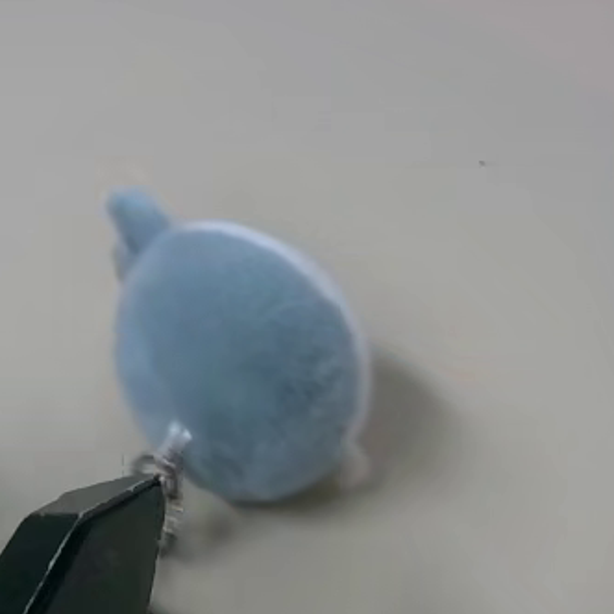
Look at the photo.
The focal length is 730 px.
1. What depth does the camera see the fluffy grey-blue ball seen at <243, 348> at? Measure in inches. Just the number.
7.7
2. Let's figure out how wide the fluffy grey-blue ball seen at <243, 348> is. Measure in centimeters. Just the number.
7.0
